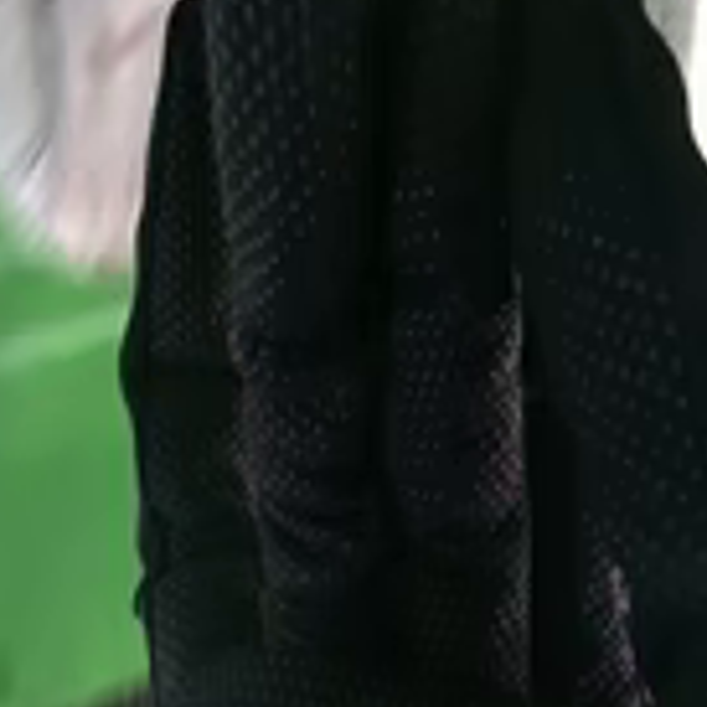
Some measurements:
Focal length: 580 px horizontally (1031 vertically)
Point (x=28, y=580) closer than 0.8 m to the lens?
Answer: no
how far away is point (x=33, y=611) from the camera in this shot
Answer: 1.3 m
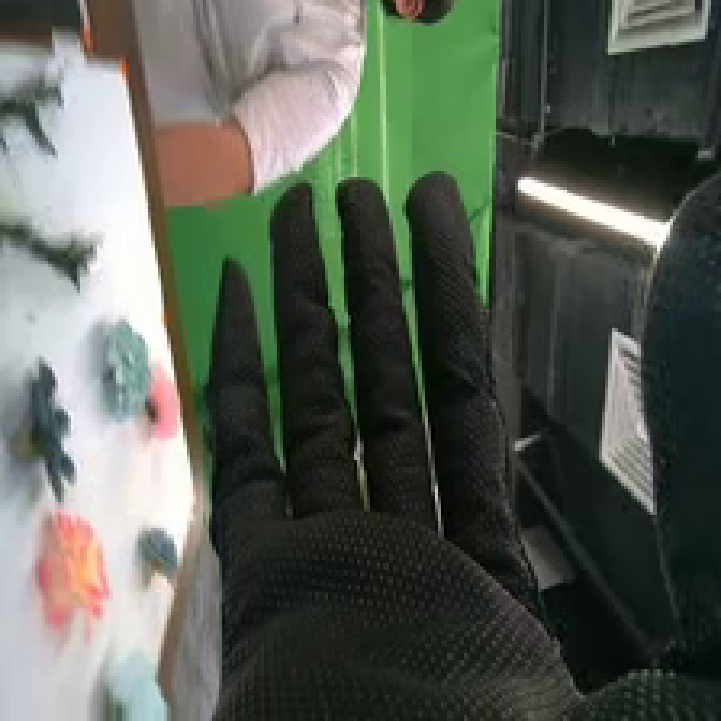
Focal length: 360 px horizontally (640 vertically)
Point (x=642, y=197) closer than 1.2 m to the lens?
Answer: no
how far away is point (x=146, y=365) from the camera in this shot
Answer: 0.3 m
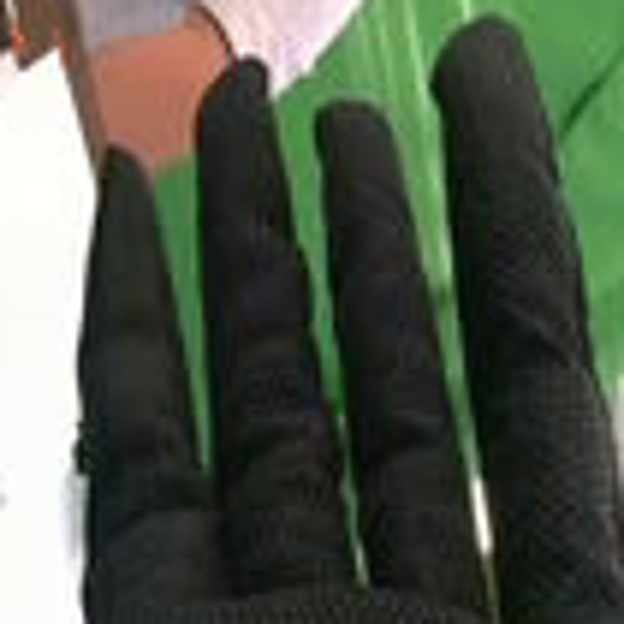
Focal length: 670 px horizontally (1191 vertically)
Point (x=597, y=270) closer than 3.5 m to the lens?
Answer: yes
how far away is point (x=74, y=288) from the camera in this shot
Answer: 0.4 m
